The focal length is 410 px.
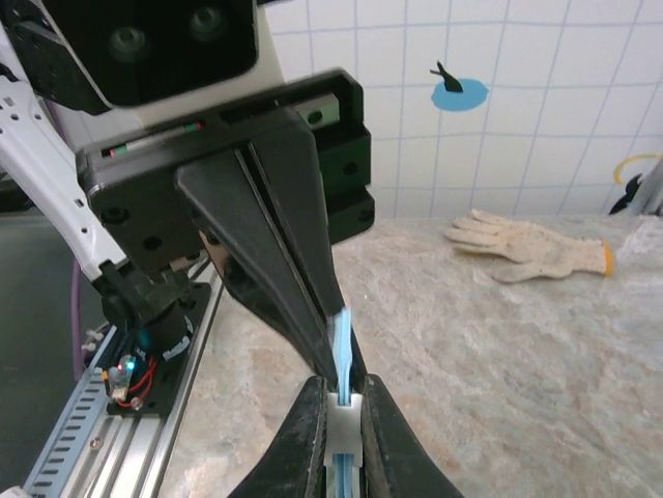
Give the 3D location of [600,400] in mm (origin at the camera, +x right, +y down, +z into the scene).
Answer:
(285, 163, 432)

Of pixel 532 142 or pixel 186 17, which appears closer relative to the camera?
pixel 186 17

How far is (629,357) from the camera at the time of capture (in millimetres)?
471

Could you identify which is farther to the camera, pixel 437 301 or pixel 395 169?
pixel 395 169

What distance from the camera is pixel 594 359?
0.472 m

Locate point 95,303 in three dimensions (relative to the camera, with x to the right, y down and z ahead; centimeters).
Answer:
(-34.4, 7.7, 57.7)

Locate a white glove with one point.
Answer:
(528, 250)

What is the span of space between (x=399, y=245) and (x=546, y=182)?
0.301m

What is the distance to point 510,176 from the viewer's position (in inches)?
27.78

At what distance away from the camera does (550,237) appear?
62.2 centimetres

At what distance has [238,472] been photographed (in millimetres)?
389

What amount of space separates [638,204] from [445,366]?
1.761 ft

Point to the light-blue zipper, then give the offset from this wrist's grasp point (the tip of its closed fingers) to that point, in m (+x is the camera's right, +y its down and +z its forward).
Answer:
(342, 336), offset (0.000, -0.012, 0.010)

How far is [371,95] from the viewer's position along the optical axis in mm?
619

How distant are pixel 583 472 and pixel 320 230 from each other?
1.359ft

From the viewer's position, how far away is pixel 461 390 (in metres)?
0.449

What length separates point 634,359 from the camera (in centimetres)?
46.9

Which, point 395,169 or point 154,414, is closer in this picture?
point 154,414

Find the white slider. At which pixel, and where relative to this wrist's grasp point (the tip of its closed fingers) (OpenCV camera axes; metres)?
(342,410), offset (0.000, 0.002, -0.002)

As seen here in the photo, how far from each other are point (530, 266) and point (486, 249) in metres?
0.066
